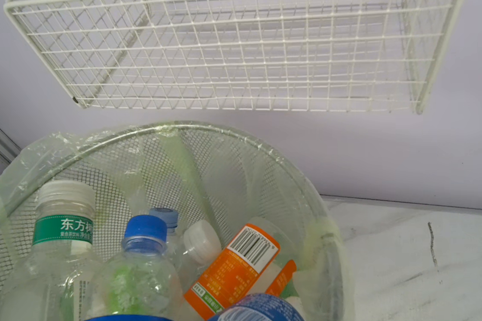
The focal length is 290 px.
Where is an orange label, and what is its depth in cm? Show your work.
Pixel: (230, 275)
Edge pixels: (198, 313), (267, 234)
Size in pixels = √((267 - 198)² + (313 - 234)²) = 105 px
Actual size ≈ 7.1 cm
Distance from the camera = focal length · actual size / size in pixels = 290 · 7.1 / 105 = 19.6 cm
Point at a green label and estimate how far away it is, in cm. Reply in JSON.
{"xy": [56, 227], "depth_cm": 21.5}
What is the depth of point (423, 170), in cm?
45.6
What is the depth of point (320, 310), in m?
0.156
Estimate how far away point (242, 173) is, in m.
0.261
